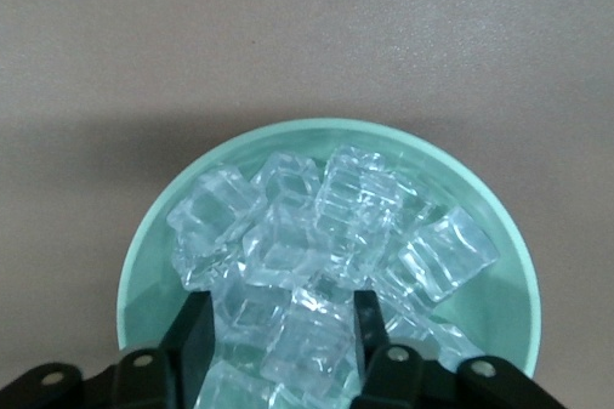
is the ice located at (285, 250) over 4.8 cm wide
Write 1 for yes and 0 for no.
0
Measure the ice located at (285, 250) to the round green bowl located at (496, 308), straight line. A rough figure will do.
~7 cm.
